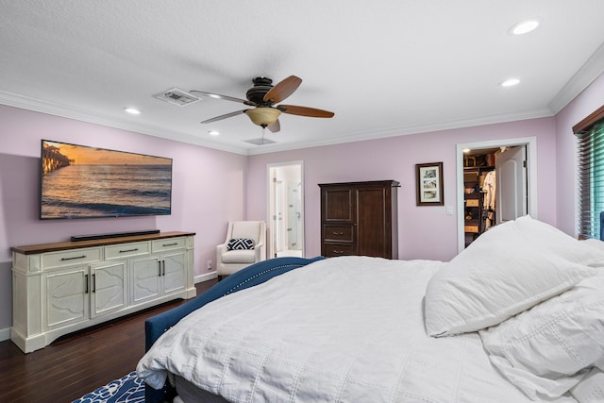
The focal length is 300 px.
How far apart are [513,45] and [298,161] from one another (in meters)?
3.54

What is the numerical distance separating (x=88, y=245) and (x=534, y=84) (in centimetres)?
459

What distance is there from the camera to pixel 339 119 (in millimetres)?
3828

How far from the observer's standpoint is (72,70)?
7.84 feet

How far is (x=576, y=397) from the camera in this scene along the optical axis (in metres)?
0.80

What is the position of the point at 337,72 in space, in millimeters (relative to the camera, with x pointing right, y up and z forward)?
(294, 1075, 2459)

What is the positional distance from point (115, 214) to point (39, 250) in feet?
3.34

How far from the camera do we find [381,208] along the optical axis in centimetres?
400

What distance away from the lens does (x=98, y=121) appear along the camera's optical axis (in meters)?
3.58

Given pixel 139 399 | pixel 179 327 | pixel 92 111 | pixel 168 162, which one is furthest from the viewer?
pixel 168 162

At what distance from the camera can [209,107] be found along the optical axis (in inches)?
130

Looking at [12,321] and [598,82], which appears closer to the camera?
[598,82]

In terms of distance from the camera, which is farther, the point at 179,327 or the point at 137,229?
the point at 137,229

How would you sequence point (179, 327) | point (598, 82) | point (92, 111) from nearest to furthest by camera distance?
point (179, 327) < point (598, 82) < point (92, 111)

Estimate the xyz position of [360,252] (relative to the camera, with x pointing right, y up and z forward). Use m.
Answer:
(0.81, -0.71, 4.12)

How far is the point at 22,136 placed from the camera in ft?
9.76

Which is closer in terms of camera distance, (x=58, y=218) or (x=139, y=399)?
(x=139, y=399)

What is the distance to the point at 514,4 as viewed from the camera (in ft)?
5.40

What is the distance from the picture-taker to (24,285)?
265cm

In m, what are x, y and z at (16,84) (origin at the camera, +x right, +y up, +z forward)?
(-2.55, 1.05, 2.64)

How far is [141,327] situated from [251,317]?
2462mm

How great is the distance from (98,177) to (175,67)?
193 cm

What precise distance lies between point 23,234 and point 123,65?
209 cm
